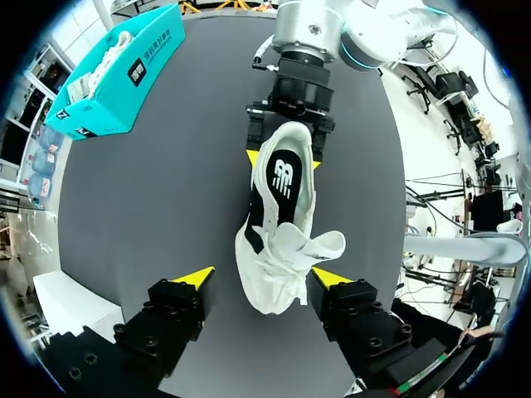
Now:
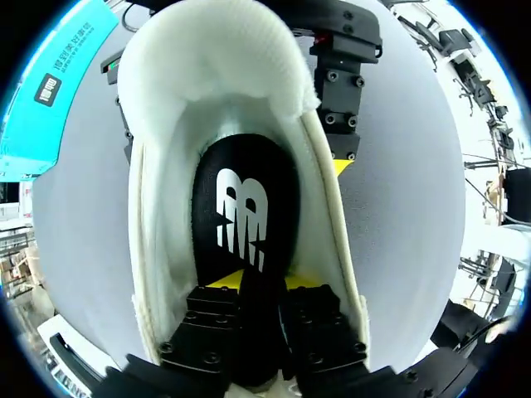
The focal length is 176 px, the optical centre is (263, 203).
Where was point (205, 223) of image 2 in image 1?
[268, 177]
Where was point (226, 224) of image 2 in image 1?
[276, 178]
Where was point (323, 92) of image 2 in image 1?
[313, 141]
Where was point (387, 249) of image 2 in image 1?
[340, 212]
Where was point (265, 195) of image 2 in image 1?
[292, 170]
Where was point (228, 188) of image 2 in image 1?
[279, 166]
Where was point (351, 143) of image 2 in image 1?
[319, 157]
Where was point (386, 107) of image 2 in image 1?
[345, 146]
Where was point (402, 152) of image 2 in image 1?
[351, 168]
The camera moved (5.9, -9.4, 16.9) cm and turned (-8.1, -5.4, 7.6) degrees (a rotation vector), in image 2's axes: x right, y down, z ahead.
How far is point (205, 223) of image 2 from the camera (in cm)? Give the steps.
Same point in image 1: (268, 177)
Lens distortion: small
Corrected for the turn = (268, 177) rotated by (8.1, 5.4, -7.6) degrees = (280, 149)
Shift in x = 280 - 205 = 75 px
Pixels from centre = 280 - 263 = 17 px
Depth = (focal length * move right - pixels from centre * move ahead) / shift = (176 * 5.9 - 17 * 16.9) / 75 = (1038.4 - 287.3) / 75 = 751.1 / 75 = 10.0 cm
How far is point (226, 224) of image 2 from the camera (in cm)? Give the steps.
Same point in image 1: (276, 178)
Lens distortion: small
Corrected for the turn = (276, 178) rotated by (8.1, 5.4, -7.6) degrees = (288, 149)
Shift in y = 149 - 224 = -75 px
Pixels from centre = 149 - 203 = -54 px
Depth = (focal length * move down - pixels from centre * move ahead) / shift = (176 * (-9.4) - (-54) * 16.9) / (-75) = (-1654.4 - (-912.6)) / (-75) = -741.8 / (-75) = 9.9 cm
